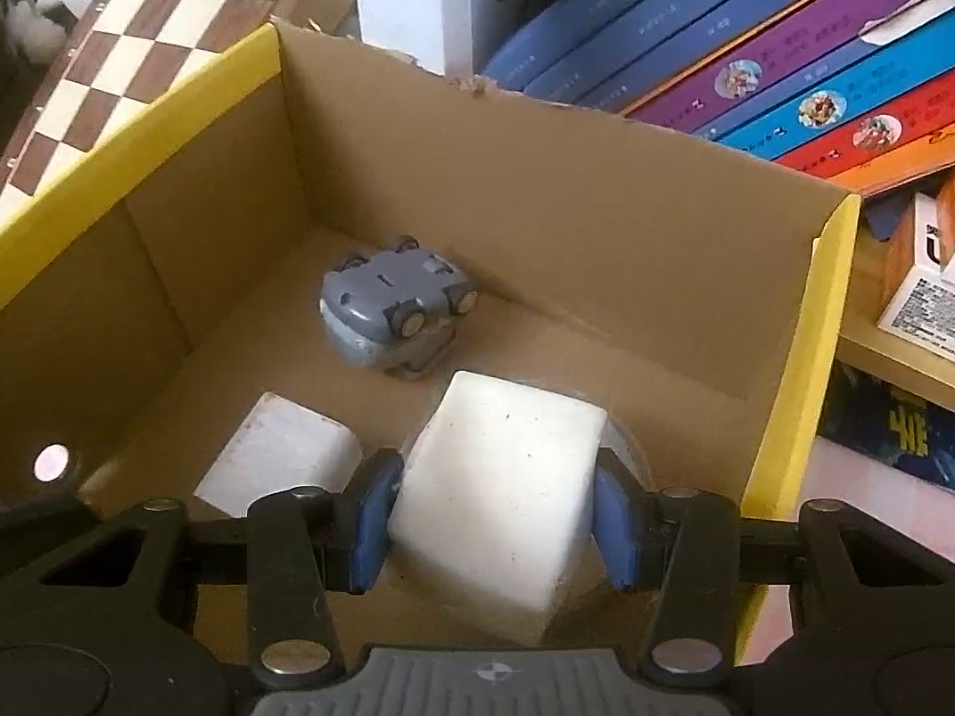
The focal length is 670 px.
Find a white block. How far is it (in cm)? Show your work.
Location: (503, 488)
Edge pixels: (400, 484), (590, 529)
Size in the image = sqrt((590 - 400)^2 + (529 - 484)^2) = 195 px
Physical size: about 3.8 cm
Depth = focal length * physical size / size in the image = 670 * 3.8 / 195 = 13.1 cm
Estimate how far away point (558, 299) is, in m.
0.283
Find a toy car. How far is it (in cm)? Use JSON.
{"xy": [391, 318], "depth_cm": 23.8}
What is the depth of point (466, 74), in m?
0.242
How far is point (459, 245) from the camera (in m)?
0.289
